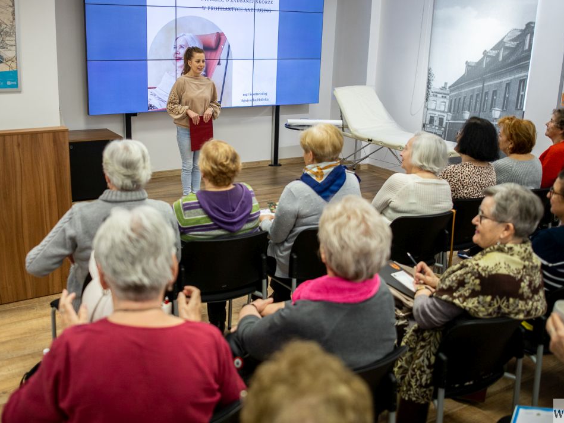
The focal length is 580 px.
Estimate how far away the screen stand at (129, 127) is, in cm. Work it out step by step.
Endpoints: (131, 113), (125, 138)
Physical span ≈ 27.8 cm
Span in the image = √((131 − 125)² + (138 − 113)²) = 26 px
Depth = focal length × physical span ÷ span in the image = 580 × 27.8 ÷ 26 = 620.2 cm
